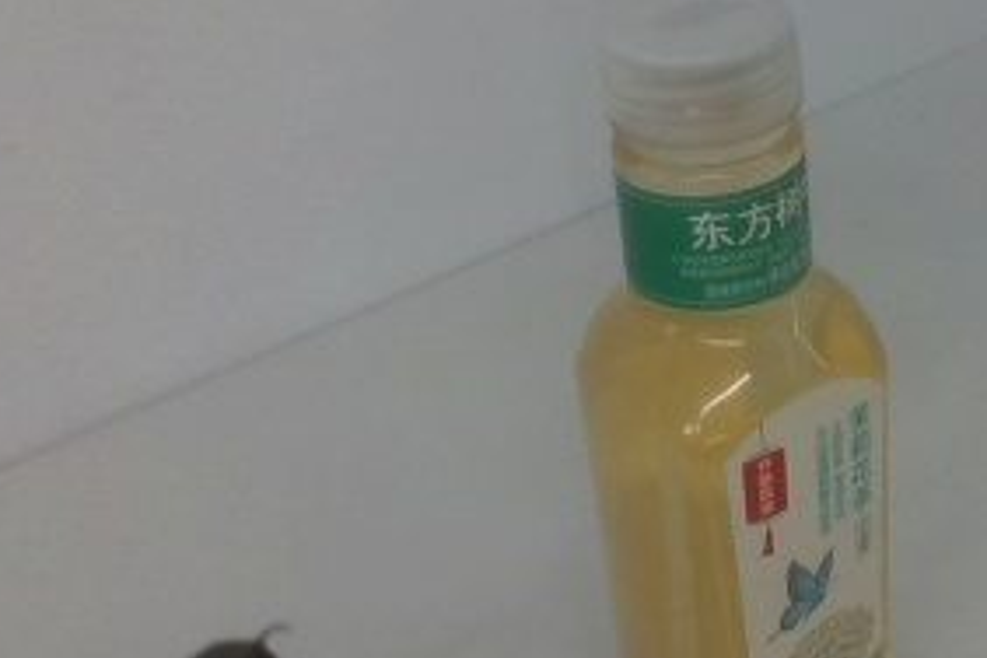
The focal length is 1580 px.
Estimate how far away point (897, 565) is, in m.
0.492
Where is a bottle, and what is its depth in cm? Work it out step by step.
Location: (733, 351)
Edges: (582, 402), (883, 402)
Size in pixels = 883 − 582 = 301 px
Actual size ≈ 6.8 cm
Distance = focal length × actual size ÷ size in pixels = 1580 × 6.8 ÷ 301 = 35.7 cm
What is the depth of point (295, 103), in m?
0.574
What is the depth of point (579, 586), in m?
0.500
